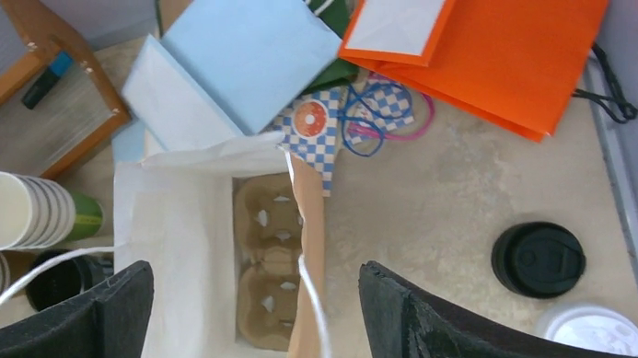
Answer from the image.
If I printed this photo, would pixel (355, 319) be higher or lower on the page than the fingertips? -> In the photo, pixel (355, 319) appears lower than the fingertips.
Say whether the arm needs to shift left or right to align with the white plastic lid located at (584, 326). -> It's right for the white plastic lid located at (584, 326).
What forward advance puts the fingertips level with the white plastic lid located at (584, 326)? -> About 9.7 cm.
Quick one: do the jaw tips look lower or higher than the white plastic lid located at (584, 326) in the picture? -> In the picture, the jaw tips appear higher than the white plastic lid located at (584, 326).
